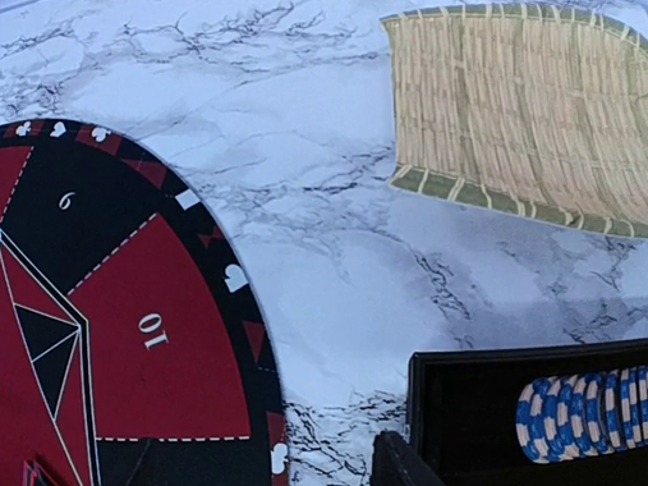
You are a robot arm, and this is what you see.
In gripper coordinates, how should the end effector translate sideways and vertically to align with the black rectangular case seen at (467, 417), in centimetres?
right 8.5, down 5.3
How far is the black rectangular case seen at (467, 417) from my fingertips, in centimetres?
11.2
